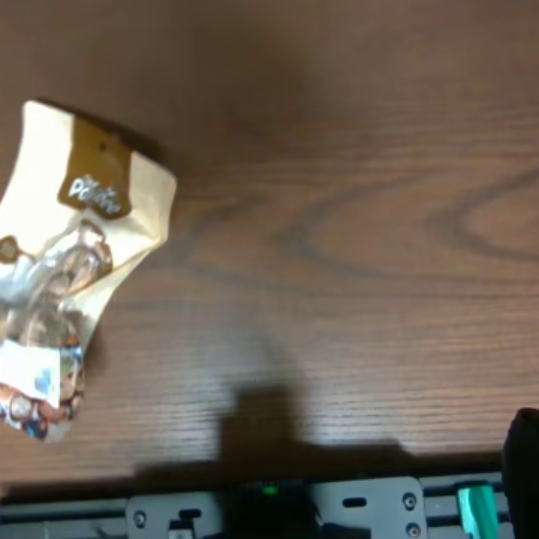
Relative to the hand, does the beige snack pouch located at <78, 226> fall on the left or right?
left
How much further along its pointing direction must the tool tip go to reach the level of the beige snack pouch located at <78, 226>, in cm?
24.3
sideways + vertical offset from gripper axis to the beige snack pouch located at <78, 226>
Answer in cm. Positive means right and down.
-9.0, 4.8
